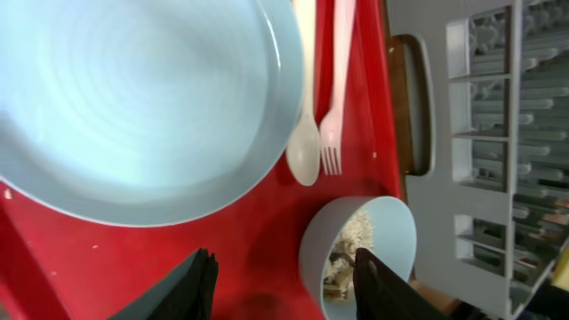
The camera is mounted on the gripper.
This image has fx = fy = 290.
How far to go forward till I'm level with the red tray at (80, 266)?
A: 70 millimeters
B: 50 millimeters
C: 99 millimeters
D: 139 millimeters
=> B
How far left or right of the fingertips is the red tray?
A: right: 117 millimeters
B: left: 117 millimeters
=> B
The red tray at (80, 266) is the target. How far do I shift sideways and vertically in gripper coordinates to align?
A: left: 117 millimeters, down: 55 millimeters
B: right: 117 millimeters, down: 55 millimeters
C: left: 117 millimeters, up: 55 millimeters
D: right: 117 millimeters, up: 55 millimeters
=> A
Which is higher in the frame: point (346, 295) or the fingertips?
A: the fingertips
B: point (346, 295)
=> A
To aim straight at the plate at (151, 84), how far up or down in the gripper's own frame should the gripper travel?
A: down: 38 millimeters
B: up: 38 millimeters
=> B
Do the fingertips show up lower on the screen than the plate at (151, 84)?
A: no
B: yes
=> B
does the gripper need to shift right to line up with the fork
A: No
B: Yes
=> B
